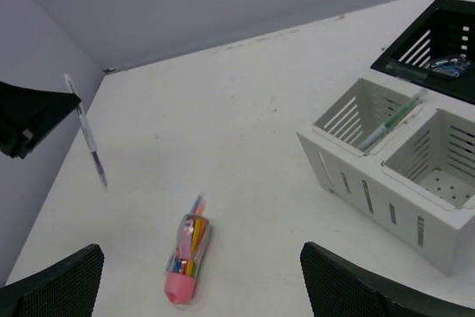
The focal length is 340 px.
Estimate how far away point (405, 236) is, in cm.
36.8
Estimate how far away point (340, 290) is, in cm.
10.8
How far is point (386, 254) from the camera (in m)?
0.403
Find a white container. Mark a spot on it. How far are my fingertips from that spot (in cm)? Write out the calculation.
Where the fingertips would meet: pixel (201, 244), depth ≈ 14.9 cm
White container: pixel (374, 178), depth ≈ 31.9 cm
Forward = object depth − fingertip depth = 31.9 − 14.9 = 17.0 cm
Right of the fingertips ≈ 16.1 cm
Down from the fingertips ≈ -4.1 cm
Total distance = √(forward² + right² + down²) = √(17.0² + 16.1² + (-4.1)²) = 23.8 cm
